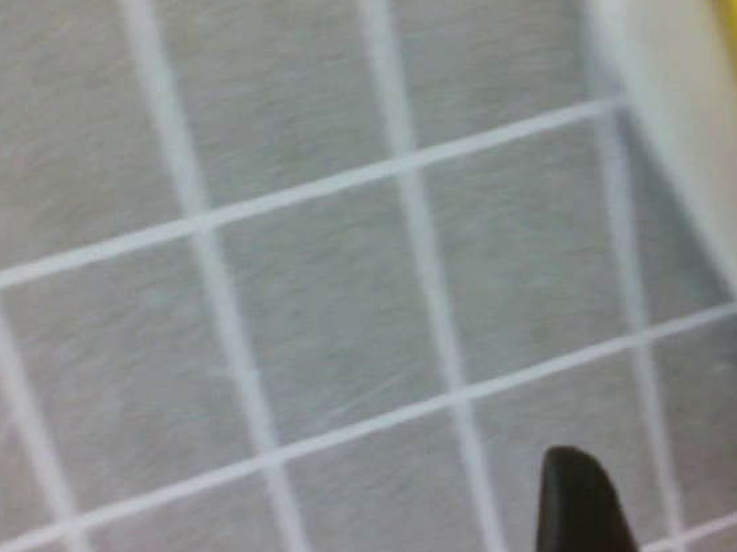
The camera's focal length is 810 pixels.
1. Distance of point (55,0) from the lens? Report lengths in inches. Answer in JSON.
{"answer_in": 5.5}
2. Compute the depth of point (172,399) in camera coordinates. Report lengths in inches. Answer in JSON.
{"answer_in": 6.1}
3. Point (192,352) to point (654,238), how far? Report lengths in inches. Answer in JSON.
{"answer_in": 3.7}
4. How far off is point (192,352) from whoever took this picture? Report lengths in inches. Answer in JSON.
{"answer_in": 6.1}
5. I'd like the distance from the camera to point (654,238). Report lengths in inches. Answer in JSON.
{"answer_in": 6.5}
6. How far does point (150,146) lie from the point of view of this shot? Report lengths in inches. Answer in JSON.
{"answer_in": 5.7}
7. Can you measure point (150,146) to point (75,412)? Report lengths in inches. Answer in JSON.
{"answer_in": 2.0}
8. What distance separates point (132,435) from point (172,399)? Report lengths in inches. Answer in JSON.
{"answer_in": 0.4}
